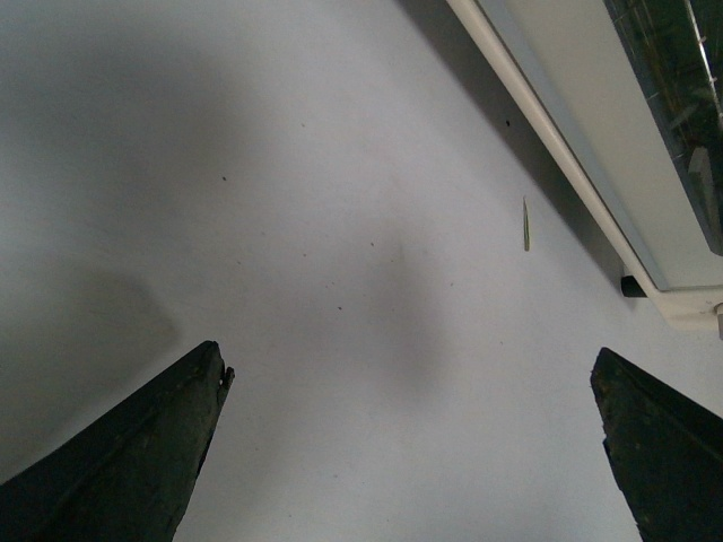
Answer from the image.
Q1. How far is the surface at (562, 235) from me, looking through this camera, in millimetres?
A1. Somewhere near 262 mm.

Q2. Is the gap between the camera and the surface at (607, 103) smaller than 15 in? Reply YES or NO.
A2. YES

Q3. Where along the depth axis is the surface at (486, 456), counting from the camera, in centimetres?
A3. Its depth is about 19.3 cm.

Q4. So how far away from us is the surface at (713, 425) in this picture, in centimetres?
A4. About 7.3 cm from the camera.

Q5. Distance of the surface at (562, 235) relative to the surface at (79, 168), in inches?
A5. Approximately 9.6 in.

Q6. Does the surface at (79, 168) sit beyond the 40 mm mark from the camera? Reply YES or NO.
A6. YES

